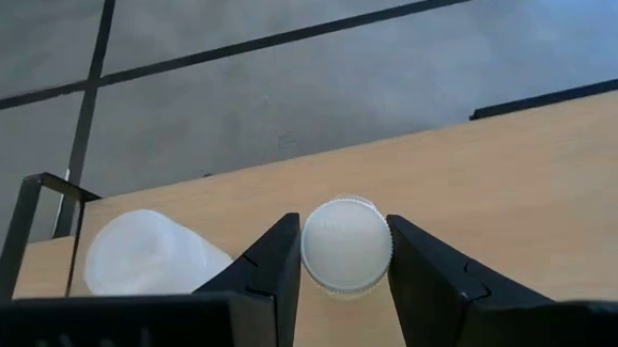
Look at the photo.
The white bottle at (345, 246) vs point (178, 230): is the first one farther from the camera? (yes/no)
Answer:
No
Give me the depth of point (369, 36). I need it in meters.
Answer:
Approx. 1.569 meters
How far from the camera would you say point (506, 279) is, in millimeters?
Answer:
Approx. 67 millimeters
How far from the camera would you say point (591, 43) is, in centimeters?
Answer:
Approx. 135.4 centimeters
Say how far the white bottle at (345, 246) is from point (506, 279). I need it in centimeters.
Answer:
Approx. 4.1 centimeters
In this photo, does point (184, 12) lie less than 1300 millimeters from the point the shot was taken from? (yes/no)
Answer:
No
